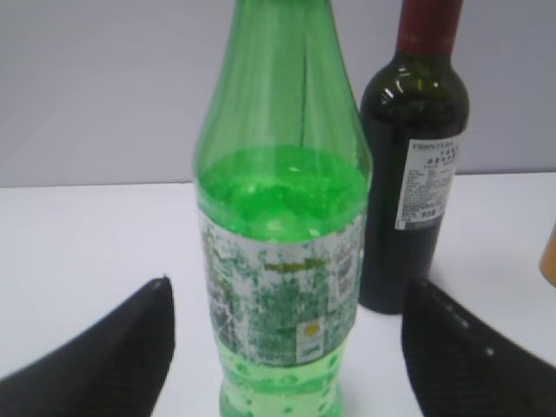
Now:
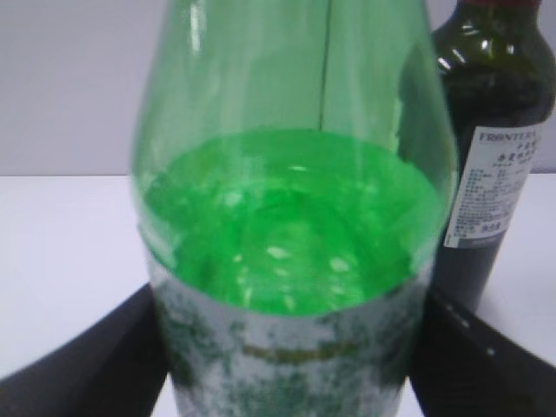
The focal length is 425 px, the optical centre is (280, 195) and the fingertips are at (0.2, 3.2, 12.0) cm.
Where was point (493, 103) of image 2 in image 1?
[422, 122]
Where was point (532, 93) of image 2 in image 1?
[450, 113]
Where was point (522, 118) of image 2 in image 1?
[444, 132]
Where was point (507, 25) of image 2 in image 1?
[430, 68]
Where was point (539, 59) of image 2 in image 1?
[453, 89]
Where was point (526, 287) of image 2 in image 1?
[467, 264]
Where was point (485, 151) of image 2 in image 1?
[417, 157]
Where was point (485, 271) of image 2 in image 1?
[430, 249]
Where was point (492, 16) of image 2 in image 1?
[418, 62]
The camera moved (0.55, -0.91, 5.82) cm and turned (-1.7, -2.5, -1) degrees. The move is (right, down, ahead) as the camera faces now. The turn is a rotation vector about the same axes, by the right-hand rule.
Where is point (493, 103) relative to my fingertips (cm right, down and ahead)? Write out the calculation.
In image 1: (422, 122)
Lens distortion: small
With the camera's turn undone = (422, 122) rotated by (1.7, 2.5, 1) degrees = (445, 110)
Shift in x = 445 - 493 = -48 px
Pixels from centre = 445 - 280 = 165 px
Depth = (focal length * move right - pixels from centre * move ahead) / shift = (425 * 0.55 - 165 * 5.82) / (-48) = (233.75 - 960.3) / (-48) = -726.55 / (-48) = 15.1 cm
Right of the camera = (x - centre x) * depth / focal length = (493 - 280) * 15.1 / 425 = 7.6 cm
Down from the camera = (y - centre y) * depth / focal length = (103 - 195) * 15.1 / 425 = -3.3 cm
Offset = (right, down, depth) - fingertips = (7.6, -3.3, 15.1) - (0.2, 3.2, 12.0) = (7.4, -6.5, 3.1) cm
Would closing now pinch that exact spot? no
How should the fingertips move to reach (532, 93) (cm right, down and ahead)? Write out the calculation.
In image 1: (450, 113)
Lens distortion: small
With the camera's turn undone = (450, 113) rotated by (1.7, 2.5, 1) degrees = (475, 101)
Shift in x = 475 - 532 = -57 px
Pixels from centre = 475 - 280 = 195 px
Depth = (focal length * move right - pixels from centre * move ahead) / shift = (425 * 0.55 - 195 * 5.82) / (-57) = (233.75 - 1134.9) / (-57) = -901.15 / (-57) = 15.8 cm
Right of the camera = (x - centre x) * depth / focal length = (532 - 280) * 15.8 / 425 = 9.4 cm
Down from the camera = (y - centre y) * depth / focal length = (93 - 195) * 15.8 / 425 = -3.8 cm
Offset = (right, down, depth) - fingertips = (9.4, -3.8, 15.8) - (0.2, 3.2, 12.0) = (9.2, -7.0, 3.8) cm
Would closing now pinch that exact spot? no
